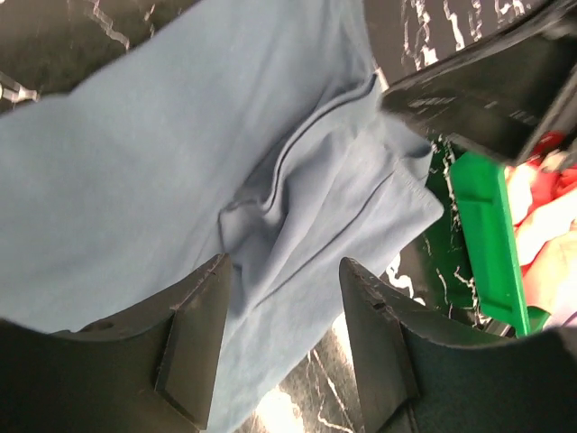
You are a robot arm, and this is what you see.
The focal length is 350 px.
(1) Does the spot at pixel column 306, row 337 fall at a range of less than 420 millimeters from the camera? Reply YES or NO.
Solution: YES
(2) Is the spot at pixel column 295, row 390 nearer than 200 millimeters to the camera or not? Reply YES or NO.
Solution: NO
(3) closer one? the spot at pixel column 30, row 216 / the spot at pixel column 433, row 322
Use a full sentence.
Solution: Depth-wise, of the spot at pixel column 30, row 216 and the spot at pixel column 433, row 322, the nearer is the spot at pixel column 433, row 322.
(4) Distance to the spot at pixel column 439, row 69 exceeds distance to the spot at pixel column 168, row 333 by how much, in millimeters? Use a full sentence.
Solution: Measured from the camera, the spot at pixel column 439, row 69 sits behind the spot at pixel column 168, row 333 by 112 millimeters.
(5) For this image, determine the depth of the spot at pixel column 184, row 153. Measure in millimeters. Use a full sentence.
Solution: The distance between the lens and the spot at pixel column 184, row 153 is 216 millimeters.
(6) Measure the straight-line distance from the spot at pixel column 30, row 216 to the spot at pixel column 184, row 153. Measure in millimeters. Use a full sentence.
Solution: The straight-line distance between the spot at pixel column 30, row 216 and the spot at pixel column 184, row 153 is 87 millimeters.
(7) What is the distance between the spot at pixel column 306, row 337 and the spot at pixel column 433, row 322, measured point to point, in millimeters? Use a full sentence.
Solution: Taking depth into account, the spot at pixel column 306, row 337 and the spot at pixel column 433, row 322 are 200 millimeters apart.
